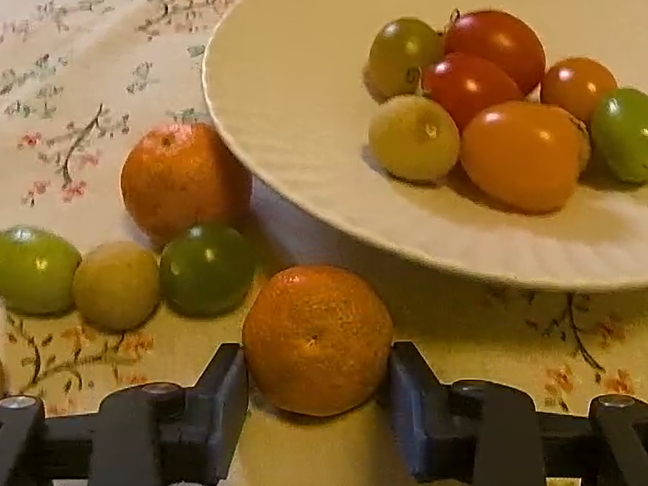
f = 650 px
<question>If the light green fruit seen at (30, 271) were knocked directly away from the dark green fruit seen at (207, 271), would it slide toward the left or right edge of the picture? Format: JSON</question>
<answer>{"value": "left"}</answer>
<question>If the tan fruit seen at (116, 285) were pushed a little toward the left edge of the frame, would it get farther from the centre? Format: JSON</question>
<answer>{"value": "yes"}</answer>
